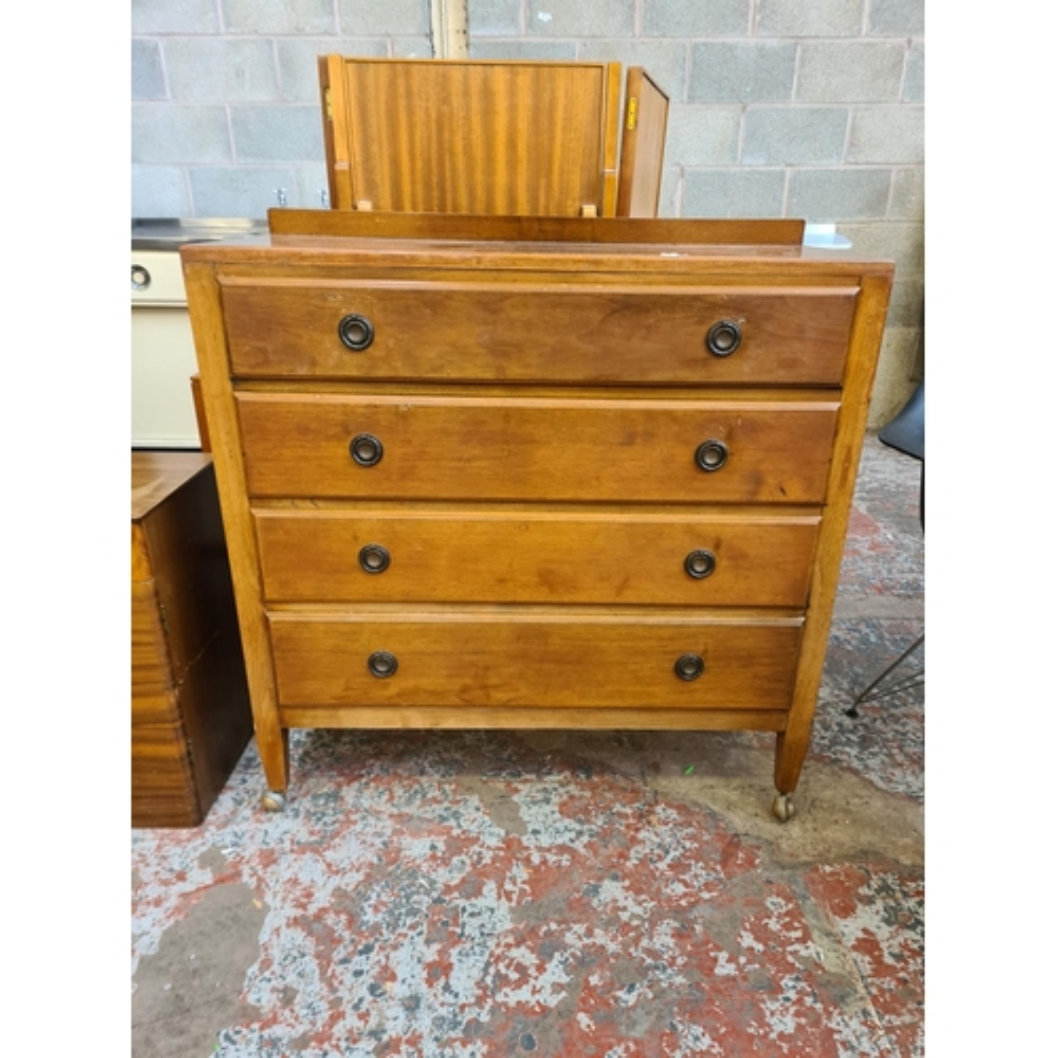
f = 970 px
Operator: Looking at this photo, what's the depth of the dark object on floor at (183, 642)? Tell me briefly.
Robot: The dark object on floor at (183, 642) appears at a camera distance of 1.63 meters.
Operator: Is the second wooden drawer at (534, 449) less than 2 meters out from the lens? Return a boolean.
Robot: True
